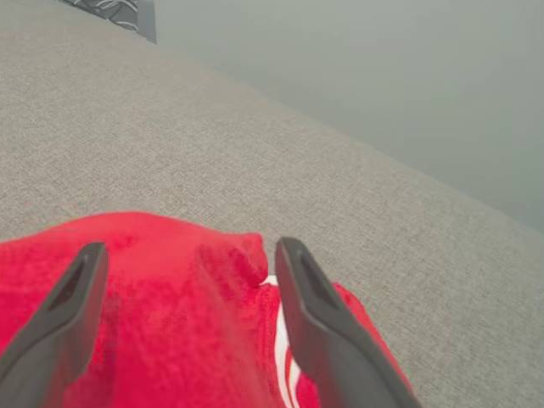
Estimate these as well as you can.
- does the surface at 81,126 sit further than 0.15 meters away from the lens
Return JSON.
- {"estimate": true}
- Work out how far the surface at 7,0 is from the surface at 69,352. In metres, please. Return JSON.
- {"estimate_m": 0.490}
- Where along the depth axis is the surface at 69,352, counting from the camera (metres)? Return JSON.
- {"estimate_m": 0.073}
- Estimate depth: the surface at 248,158. In metres, please. Return JSON.
- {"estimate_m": 0.289}
- Please compute the straight-line distance between the surface at 291,135 and the surface at 81,126. In metres, please. Return JSON.
- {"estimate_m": 0.154}
- From where this photo was taken, how far away is the surface at 469,393 (metres)? Return JSON.
- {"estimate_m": 0.206}
- i need the depth for the surface at 291,135
In metres, please. Return JSON.
- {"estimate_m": 0.323}
- How far into the scene is the surface at 293,120, counting from the camera (metres)? Return JSON.
- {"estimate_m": 0.335}
